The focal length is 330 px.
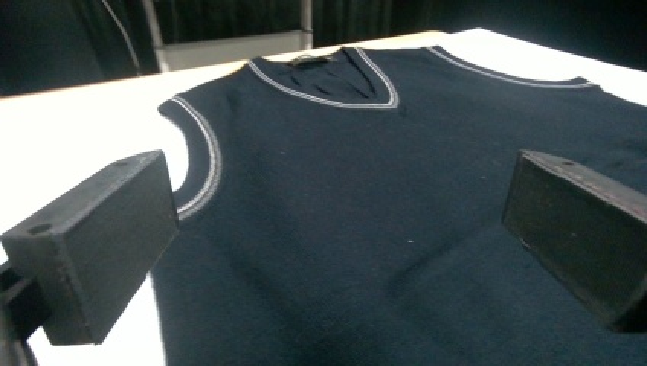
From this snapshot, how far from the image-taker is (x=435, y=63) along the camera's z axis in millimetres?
448

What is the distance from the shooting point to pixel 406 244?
0.613 ft

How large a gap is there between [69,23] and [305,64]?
1.288 meters

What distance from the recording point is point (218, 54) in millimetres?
1622

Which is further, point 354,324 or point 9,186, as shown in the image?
point 9,186

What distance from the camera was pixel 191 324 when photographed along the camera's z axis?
14.8 centimetres

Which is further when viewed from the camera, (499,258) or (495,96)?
(495,96)

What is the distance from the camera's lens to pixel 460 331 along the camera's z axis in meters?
0.147

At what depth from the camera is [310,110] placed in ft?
1.046

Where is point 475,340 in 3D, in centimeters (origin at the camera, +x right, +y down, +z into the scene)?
(6.6, 6.9, 14.4)

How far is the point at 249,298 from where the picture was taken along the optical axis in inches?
6.18

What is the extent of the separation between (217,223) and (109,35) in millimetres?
1531

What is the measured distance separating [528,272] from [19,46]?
5.812 ft

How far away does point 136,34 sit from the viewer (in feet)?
4.544

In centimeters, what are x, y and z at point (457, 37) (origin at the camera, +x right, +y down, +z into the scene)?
(23.1, -25.3, 57.1)

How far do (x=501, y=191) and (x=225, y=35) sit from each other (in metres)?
1.756

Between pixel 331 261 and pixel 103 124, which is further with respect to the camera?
pixel 103 124

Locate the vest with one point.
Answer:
(344,199)
